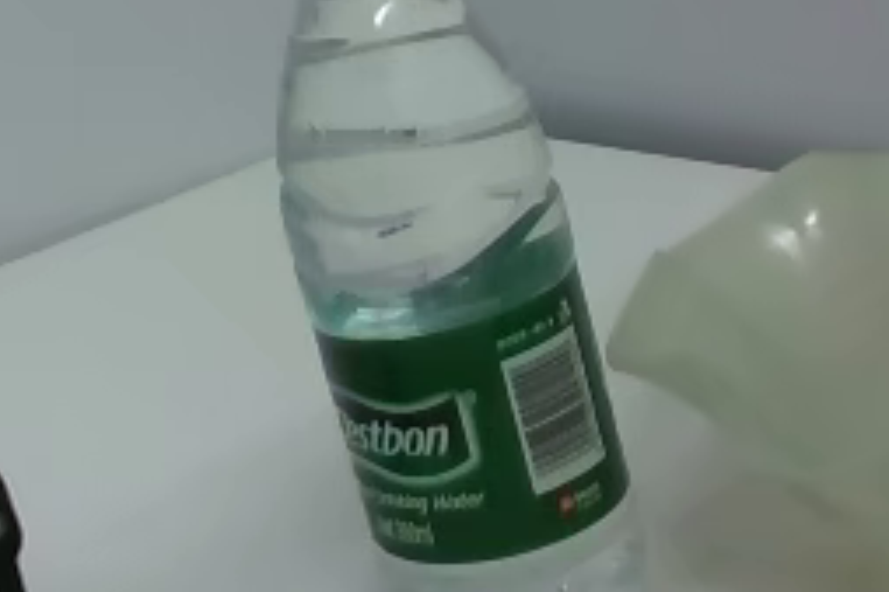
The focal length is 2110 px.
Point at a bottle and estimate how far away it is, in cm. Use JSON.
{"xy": [425, 218], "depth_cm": 43.7}
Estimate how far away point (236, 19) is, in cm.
95.4
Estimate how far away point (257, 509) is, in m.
0.593
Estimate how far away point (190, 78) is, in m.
0.951
